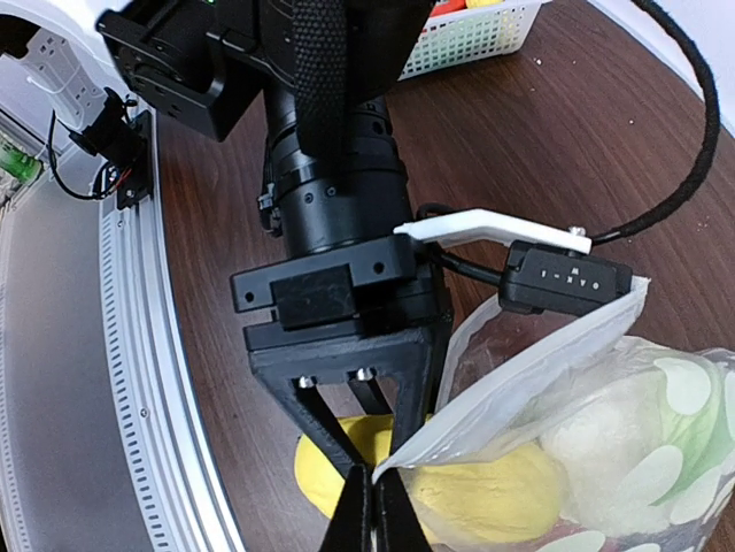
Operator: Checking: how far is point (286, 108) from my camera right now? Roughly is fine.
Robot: Roughly 15 centimetres
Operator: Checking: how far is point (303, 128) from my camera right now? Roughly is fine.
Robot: Roughly 13 centimetres
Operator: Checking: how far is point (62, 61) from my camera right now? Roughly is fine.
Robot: Roughly 29 centimetres
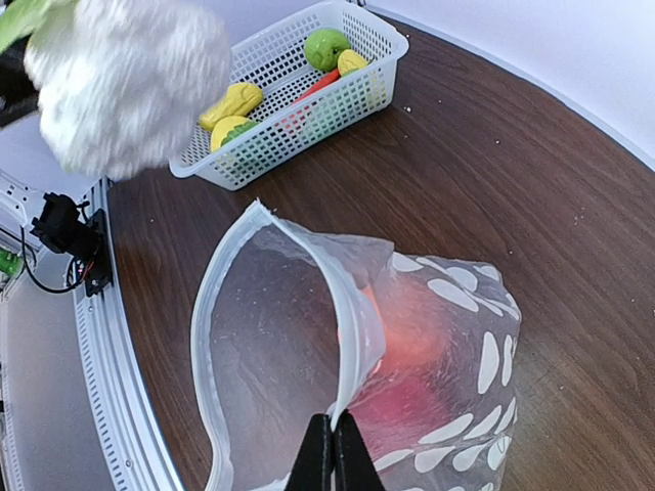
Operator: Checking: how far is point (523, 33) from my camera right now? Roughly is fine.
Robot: Roughly 40 centimetres
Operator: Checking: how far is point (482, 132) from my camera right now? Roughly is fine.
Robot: Roughly 41 centimetres
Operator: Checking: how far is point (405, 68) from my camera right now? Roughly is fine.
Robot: Roughly 51 centimetres
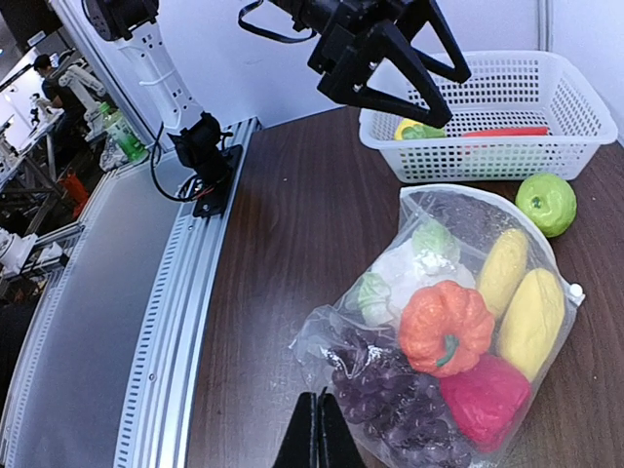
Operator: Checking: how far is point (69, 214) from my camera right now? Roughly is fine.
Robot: Roughly 300 centimetres
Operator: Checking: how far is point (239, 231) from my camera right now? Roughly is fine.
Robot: Roughly 53 centimetres
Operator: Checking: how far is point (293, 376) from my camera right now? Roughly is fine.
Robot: Roughly 35 centimetres
